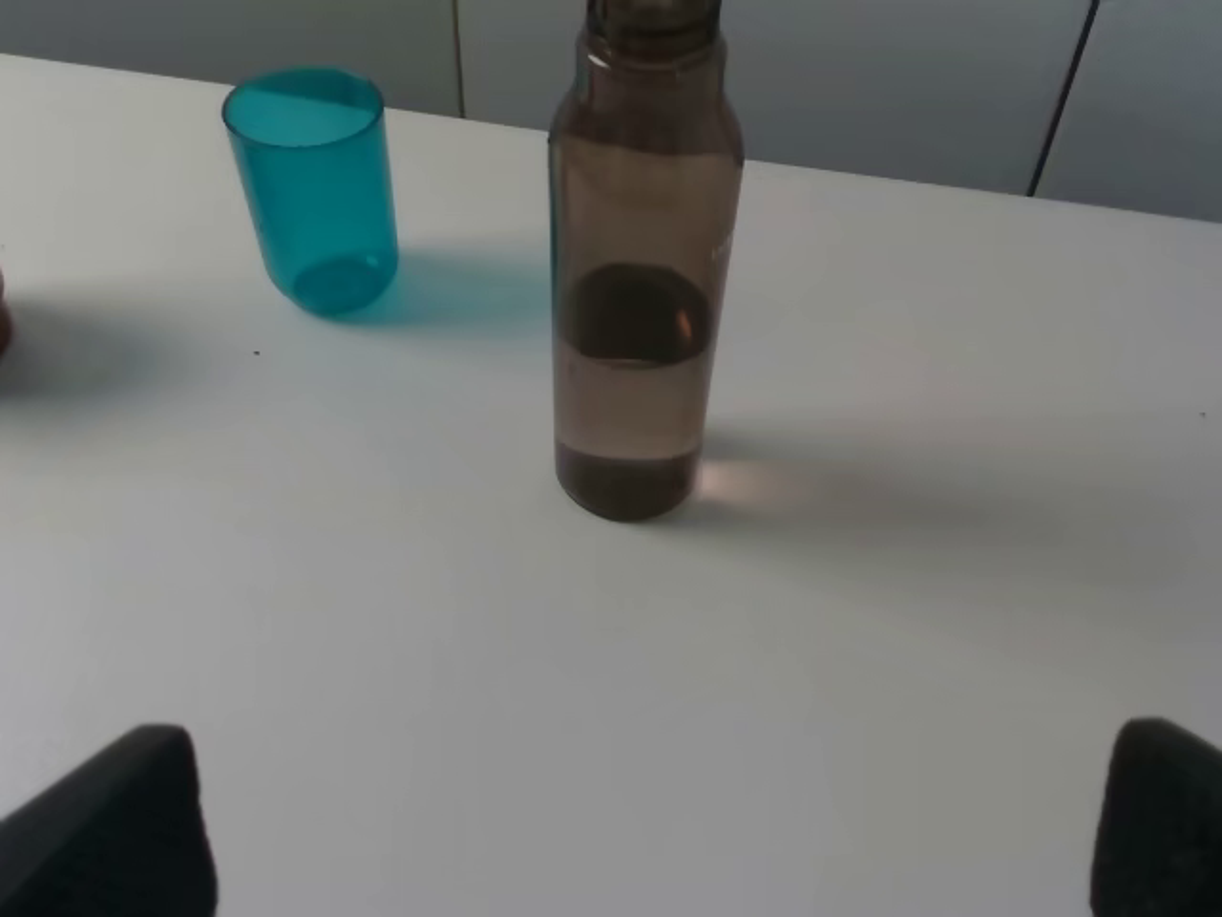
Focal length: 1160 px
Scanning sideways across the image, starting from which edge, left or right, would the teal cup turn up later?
Right
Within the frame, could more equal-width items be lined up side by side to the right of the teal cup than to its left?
Yes
